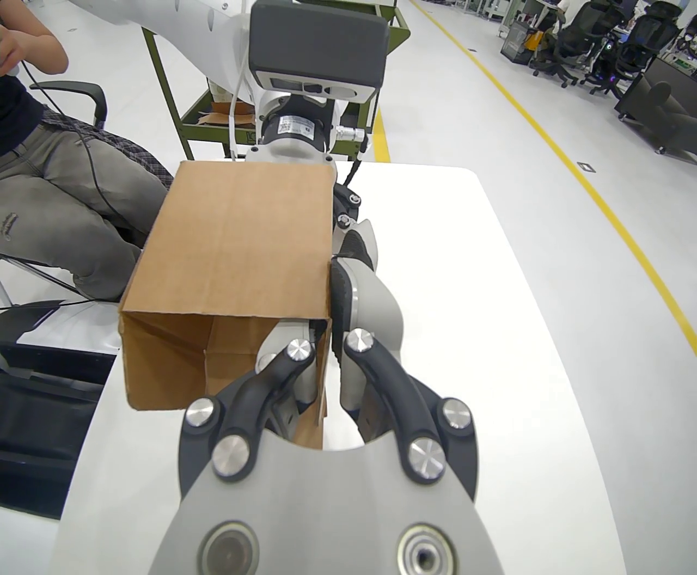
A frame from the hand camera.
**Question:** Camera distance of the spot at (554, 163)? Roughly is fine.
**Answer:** ~1.7 meters

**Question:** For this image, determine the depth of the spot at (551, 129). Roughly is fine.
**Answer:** ~2.0 meters

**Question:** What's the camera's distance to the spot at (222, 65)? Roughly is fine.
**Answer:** ~0.3 meters

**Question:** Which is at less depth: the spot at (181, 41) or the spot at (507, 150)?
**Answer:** the spot at (181, 41)

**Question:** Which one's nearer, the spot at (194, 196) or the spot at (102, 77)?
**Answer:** the spot at (194, 196)

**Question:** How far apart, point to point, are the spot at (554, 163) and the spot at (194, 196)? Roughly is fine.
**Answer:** ~2.4 meters

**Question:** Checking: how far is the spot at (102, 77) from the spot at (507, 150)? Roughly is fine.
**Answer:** ~3.2 meters

